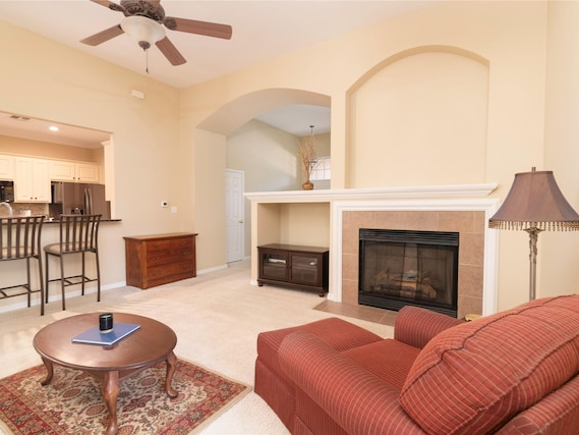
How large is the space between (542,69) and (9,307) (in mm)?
6170

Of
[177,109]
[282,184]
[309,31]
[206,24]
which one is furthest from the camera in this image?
[282,184]

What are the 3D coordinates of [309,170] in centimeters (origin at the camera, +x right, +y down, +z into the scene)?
(31, -72, 471)

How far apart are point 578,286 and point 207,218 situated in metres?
4.97

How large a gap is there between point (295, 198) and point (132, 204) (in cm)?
264

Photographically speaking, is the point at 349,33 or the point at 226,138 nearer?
the point at 349,33

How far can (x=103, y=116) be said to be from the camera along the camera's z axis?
4364mm

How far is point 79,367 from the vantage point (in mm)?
1518

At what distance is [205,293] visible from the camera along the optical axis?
165 inches

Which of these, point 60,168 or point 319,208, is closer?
point 319,208

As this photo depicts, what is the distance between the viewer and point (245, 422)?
5.61 feet

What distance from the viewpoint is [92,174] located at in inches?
247

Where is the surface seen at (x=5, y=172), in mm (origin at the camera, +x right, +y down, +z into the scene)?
(-4981, -785, 5162)

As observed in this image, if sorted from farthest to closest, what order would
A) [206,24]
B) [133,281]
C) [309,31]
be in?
[133,281] → [309,31] → [206,24]

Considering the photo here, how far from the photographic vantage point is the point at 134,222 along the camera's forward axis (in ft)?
15.9

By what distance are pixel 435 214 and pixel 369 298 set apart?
1.26m

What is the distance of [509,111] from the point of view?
3064 mm

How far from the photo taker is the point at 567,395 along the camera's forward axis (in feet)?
2.36

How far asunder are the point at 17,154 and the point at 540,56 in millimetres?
7721

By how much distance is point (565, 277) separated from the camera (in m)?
2.26

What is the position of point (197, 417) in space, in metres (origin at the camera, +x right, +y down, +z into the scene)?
(-0.53, 1.14, 1.73)

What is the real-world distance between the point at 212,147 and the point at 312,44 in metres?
2.60

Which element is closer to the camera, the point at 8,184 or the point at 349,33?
the point at 349,33
